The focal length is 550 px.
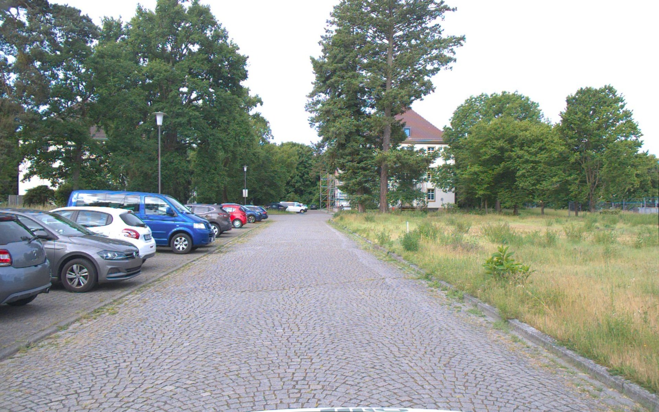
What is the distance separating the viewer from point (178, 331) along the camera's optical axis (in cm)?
686

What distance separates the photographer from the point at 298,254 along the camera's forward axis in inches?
681

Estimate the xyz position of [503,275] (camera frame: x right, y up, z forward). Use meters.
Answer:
(3.07, -1.26, 10.10)

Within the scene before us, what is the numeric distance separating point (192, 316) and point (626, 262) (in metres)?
11.0

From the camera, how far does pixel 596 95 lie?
4863 cm

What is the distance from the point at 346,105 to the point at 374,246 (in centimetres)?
3977

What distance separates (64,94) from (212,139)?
1735 cm

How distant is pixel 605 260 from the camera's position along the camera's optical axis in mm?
14790

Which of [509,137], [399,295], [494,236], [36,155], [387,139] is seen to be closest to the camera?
[399,295]

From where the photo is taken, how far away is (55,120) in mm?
50582

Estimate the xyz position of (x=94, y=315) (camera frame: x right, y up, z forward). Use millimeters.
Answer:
(-3621, -1624, 8358)

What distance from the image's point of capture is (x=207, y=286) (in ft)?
35.2

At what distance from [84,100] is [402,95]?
102 ft

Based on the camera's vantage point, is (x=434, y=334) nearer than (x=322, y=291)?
Yes

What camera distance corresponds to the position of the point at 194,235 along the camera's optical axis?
60.2ft

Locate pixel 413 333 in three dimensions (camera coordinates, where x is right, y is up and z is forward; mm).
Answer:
(944, -1496, 6629)

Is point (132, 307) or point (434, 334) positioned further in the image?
point (132, 307)

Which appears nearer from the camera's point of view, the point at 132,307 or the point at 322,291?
the point at 132,307

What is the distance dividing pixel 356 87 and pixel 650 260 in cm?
4463

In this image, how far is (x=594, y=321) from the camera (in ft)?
21.8

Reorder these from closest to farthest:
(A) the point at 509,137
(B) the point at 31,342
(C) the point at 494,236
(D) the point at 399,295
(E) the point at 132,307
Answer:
(B) the point at 31,342, (E) the point at 132,307, (D) the point at 399,295, (C) the point at 494,236, (A) the point at 509,137

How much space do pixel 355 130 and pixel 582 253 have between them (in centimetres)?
4696

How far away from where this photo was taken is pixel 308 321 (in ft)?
23.9
